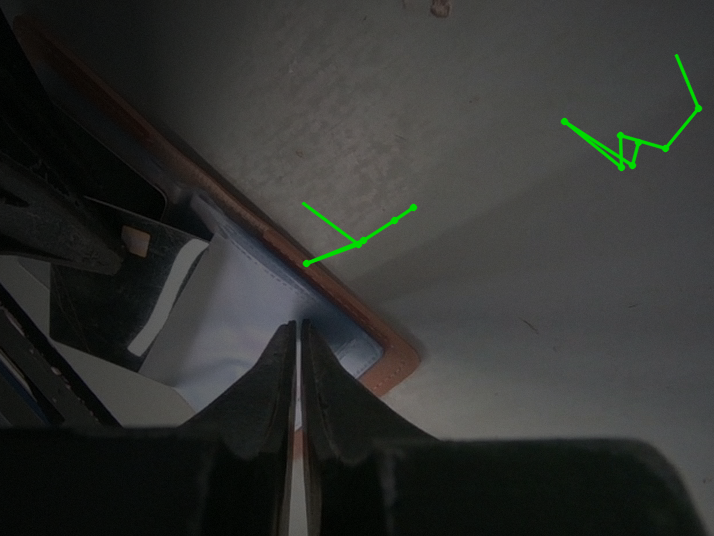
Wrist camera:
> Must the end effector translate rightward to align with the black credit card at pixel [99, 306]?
No
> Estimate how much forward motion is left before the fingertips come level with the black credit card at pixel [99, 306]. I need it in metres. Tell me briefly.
I'd say 0.020 m.
